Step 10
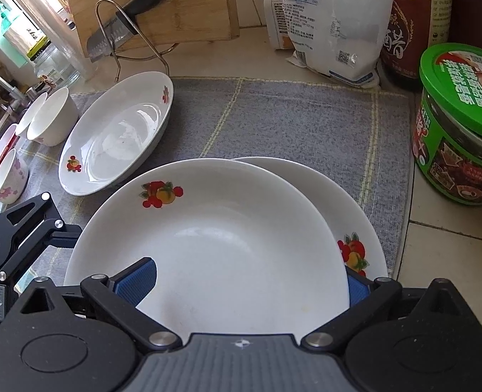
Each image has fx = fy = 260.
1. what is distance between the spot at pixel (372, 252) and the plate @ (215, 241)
3.7 inches.
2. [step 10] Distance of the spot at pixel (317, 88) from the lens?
9.3 inches.
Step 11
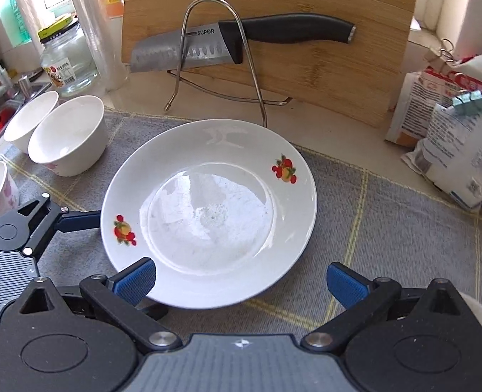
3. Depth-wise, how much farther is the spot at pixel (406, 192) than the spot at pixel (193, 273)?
1.3 inches.
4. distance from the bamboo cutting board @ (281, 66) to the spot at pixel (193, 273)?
7.9 inches.
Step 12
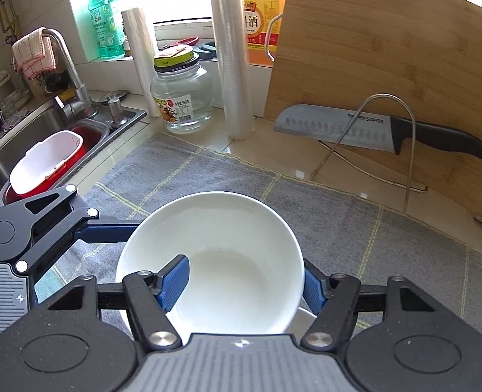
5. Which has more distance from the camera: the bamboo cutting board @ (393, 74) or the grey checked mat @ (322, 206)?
The grey checked mat.
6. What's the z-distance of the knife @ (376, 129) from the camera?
11.4 inches.
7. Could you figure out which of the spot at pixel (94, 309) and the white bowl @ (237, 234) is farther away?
The white bowl @ (237, 234).
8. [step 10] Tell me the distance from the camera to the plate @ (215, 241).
6.4 inches.
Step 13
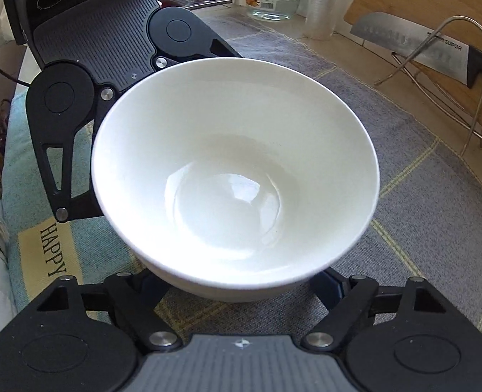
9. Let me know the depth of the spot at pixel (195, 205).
5.1 inches.
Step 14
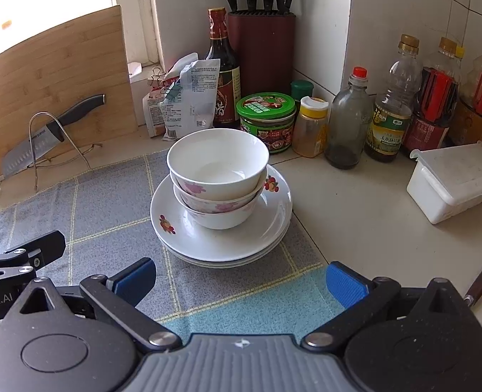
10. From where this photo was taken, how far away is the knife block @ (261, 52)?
17.4 inches.
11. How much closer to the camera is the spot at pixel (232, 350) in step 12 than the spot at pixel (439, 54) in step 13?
5.9 inches.
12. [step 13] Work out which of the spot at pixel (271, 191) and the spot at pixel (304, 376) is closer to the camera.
The spot at pixel (304, 376).
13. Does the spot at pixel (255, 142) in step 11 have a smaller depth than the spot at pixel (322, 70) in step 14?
Yes.
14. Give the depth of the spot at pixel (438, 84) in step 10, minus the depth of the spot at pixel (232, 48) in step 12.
-9.0 inches.
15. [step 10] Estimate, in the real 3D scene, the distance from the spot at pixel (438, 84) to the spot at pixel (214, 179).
5.9 inches.
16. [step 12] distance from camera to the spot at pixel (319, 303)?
3.6 inches.
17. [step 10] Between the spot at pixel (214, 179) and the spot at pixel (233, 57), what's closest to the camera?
The spot at pixel (214, 179).
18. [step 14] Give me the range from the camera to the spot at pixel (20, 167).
15.8 inches.
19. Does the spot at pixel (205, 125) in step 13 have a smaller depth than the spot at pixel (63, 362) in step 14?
No.
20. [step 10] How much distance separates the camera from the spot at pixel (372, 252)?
5.2 inches.
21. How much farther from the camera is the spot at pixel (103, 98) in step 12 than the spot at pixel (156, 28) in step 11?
13.8 inches.
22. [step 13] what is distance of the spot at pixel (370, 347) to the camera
2.0 inches.
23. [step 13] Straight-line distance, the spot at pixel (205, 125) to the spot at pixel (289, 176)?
1.9 inches.
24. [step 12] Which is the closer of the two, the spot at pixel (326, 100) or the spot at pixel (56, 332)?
The spot at pixel (56, 332).
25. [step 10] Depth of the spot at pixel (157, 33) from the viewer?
10.9 inches.
